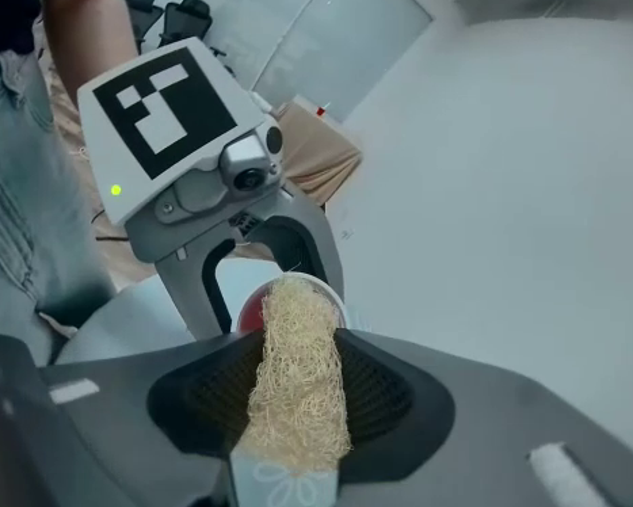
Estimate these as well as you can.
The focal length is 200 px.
Input: Distance, the surface at (307,68) to the surface at (294,262)? A rough figure will do. Use a full sentence.
Output: Going straight from the surface at (307,68) to the surface at (294,262) covers 99in.
Input: Distance, the surface at (369,88) to the surface at (206,80)? A rough figure will do. Use a full sentence.
Output: Going straight from the surface at (369,88) to the surface at (206,80) covers 102in.
Input: Distance, the surface at (412,136) to the surface at (293,324)? A rough figure will do. Use a full sentence.
Output: Going straight from the surface at (412,136) to the surface at (293,324) covers 67in.
Input: Of the surface at (293,324) and the surface at (412,136), is the latter farther from the camera?
Output: Yes
Input: Is it the surface at (294,262) or the surface at (369,88) that's closer to the camera? Use a full sentence.
Output: Weighing the surface at (294,262) against the surface at (369,88) for camera distance, the nearer is the surface at (294,262).
Input: Distance from camera: which is greater, the surface at (320,389) or the surface at (307,68)? Use a full sentence.
Output: Depth comparison of the surface at (320,389) and the surface at (307,68): the farther is the surface at (307,68).
